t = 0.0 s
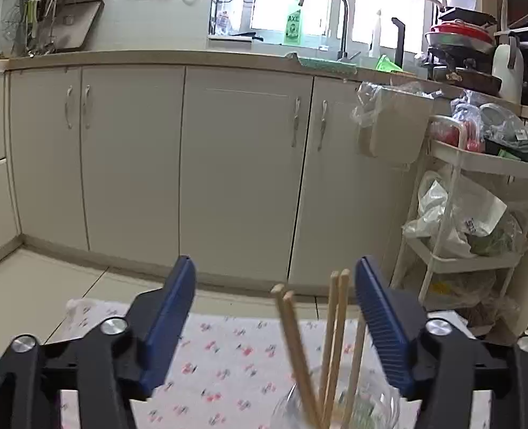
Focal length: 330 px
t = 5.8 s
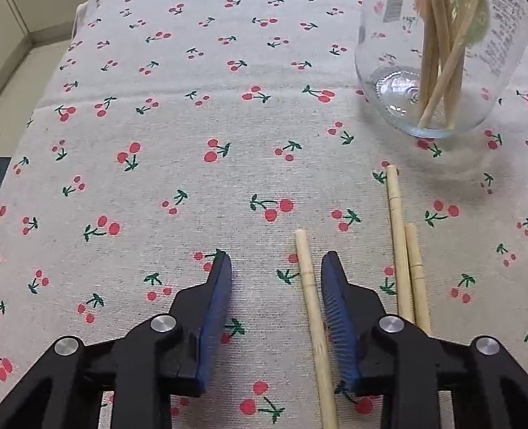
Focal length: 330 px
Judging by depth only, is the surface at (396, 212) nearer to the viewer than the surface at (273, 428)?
No.
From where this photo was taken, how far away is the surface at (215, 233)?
About 141 millimeters.
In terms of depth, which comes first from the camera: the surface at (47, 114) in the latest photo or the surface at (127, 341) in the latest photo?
The surface at (127, 341) in the latest photo.
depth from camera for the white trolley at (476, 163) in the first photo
About 657 millimeters.
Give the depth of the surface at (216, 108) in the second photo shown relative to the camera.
About 174 millimeters.
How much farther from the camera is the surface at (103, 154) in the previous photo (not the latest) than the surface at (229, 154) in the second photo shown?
821 millimeters.
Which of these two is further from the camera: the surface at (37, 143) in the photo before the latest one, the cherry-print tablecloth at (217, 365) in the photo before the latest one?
The surface at (37, 143) in the photo before the latest one.
